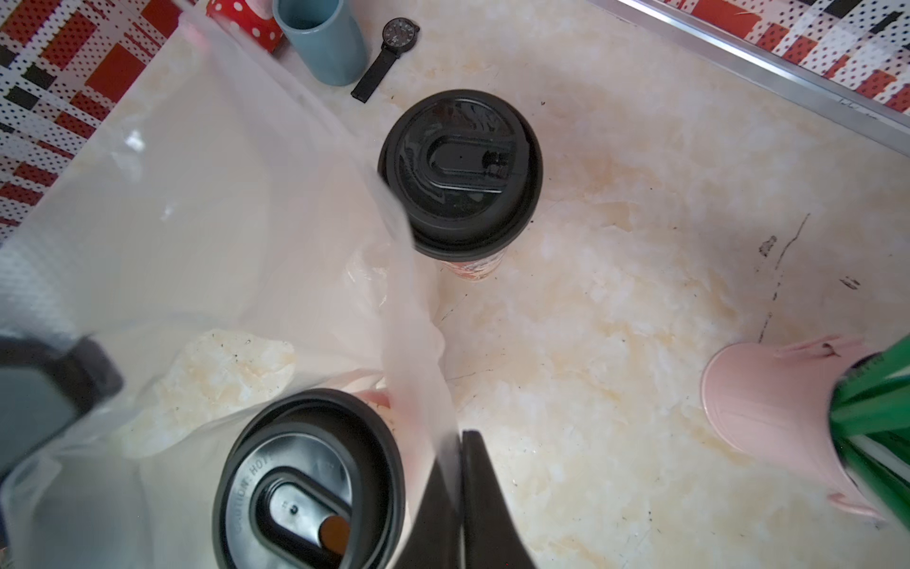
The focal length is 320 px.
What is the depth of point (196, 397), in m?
0.340
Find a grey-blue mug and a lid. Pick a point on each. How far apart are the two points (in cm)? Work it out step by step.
Grey-blue mug: pixel (339, 42), depth: about 33.6 cm
Lid: pixel (459, 157), depth: about 15.9 cm
Offset across the image: about 21.8 cm
Depth offset = 33.6 - 15.9 = 17.7 cm
Total distance = sqrt(offset across the image^2 + depth offset^2) = sqrt(21.8^2 + 17.7^2) = 28.1 cm
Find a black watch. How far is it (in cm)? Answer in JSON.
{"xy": [399, 32], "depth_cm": 38.4}
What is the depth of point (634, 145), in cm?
34.2
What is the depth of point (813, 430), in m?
0.192
